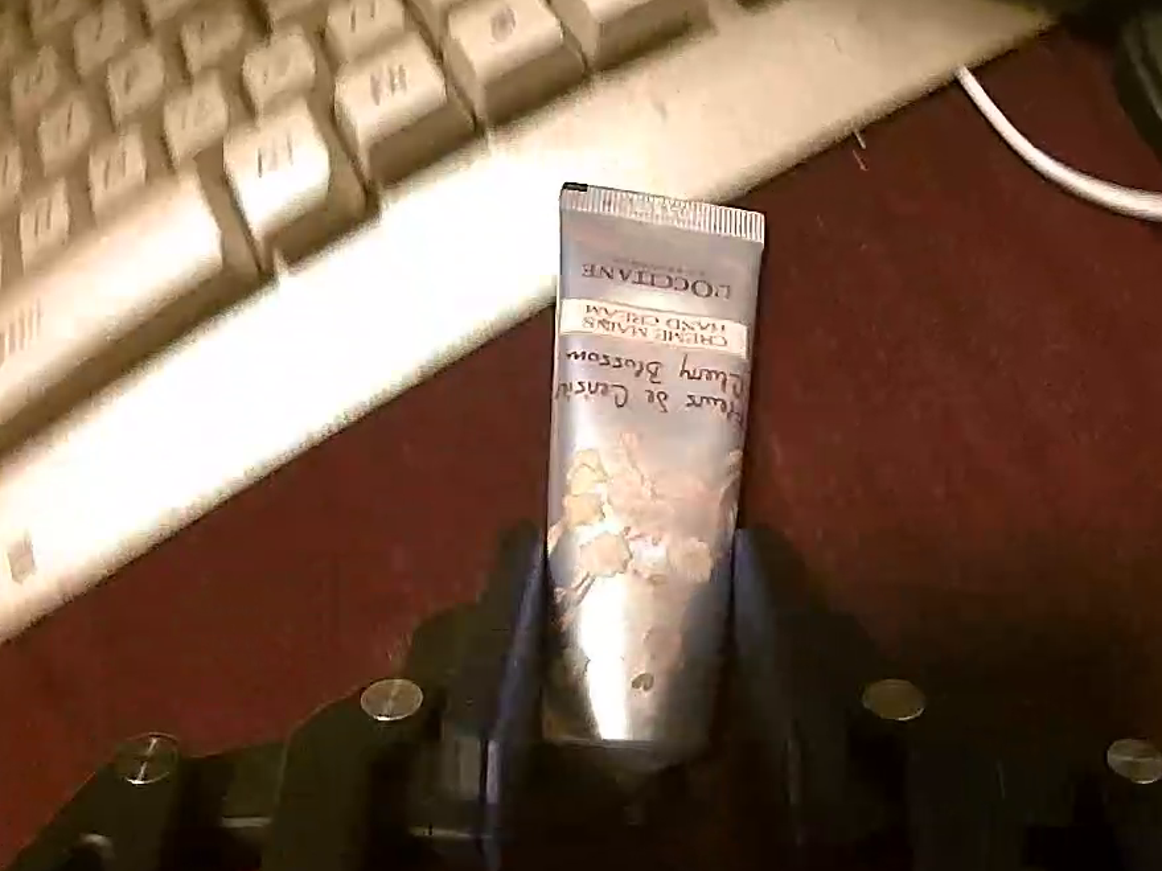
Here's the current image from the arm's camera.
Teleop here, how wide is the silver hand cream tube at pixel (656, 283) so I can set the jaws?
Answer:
about 1.1 inches
